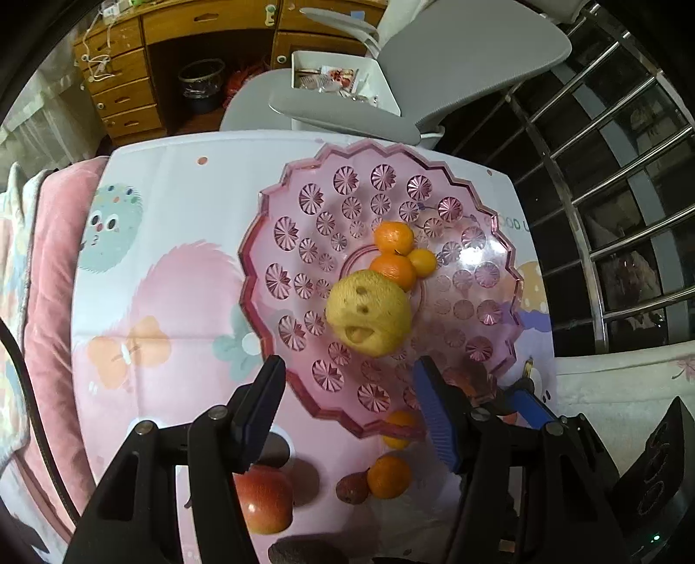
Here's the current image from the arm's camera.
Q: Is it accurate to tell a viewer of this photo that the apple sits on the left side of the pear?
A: Yes
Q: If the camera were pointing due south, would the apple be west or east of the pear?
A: East
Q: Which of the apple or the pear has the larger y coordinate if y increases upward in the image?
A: The pear
